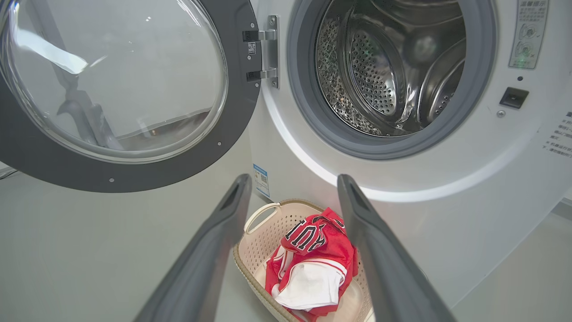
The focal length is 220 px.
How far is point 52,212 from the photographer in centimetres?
67.8

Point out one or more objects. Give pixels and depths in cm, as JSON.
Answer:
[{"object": "drum", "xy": [380, 76], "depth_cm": 66.3}]

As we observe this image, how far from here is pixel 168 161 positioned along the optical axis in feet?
1.328

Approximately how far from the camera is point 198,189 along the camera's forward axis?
761mm

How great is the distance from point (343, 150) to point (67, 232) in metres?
0.801

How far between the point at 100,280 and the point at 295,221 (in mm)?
479

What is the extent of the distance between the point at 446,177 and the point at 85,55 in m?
0.507

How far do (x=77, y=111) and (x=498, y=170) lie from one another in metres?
0.521

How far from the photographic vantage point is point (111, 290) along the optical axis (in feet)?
1.571

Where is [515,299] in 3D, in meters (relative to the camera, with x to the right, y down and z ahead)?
(0.532, 0.325, 0.478)

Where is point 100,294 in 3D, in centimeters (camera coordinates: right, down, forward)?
(-41.5, 30.2, 47.1)

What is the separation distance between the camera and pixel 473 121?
0.275m

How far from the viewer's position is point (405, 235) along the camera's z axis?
397 millimetres

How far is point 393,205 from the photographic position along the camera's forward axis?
1.261 ft

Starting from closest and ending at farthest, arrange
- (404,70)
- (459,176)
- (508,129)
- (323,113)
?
(508,129) < (459,176) < (323,113) < (404,70)

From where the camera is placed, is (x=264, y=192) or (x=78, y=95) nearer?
(x=78, y=95)

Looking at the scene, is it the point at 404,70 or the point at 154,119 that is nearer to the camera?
the point at 154,119

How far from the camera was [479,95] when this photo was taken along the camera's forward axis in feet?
0.847
